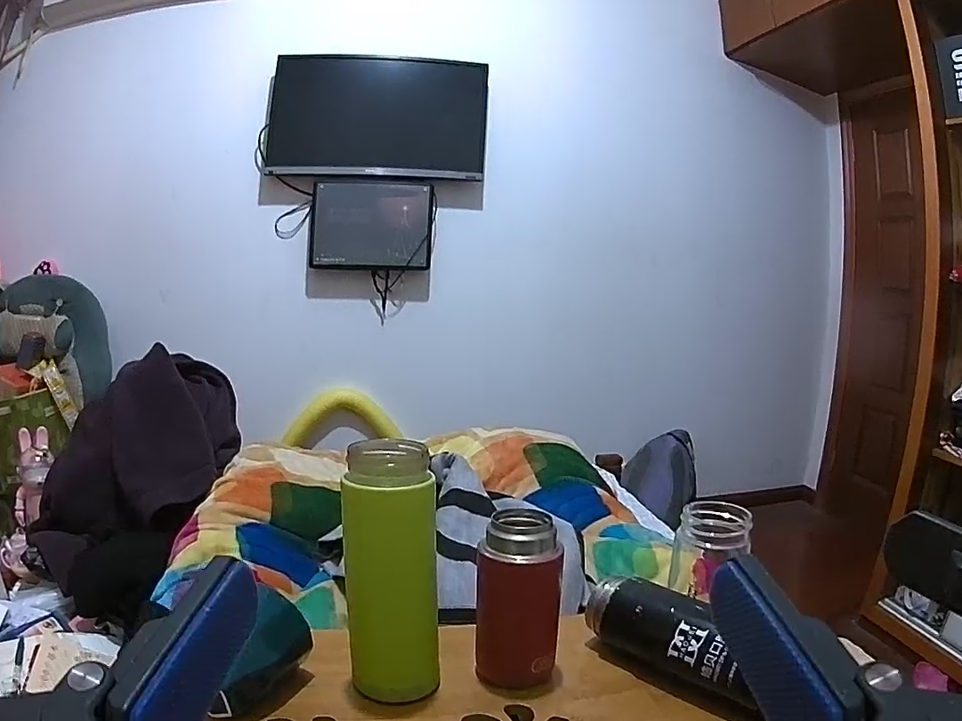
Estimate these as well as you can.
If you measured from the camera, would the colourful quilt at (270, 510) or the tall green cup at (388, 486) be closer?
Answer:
tall green cup
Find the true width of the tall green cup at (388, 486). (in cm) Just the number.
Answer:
5.9
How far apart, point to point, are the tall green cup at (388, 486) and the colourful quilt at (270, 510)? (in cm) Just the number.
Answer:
61.0
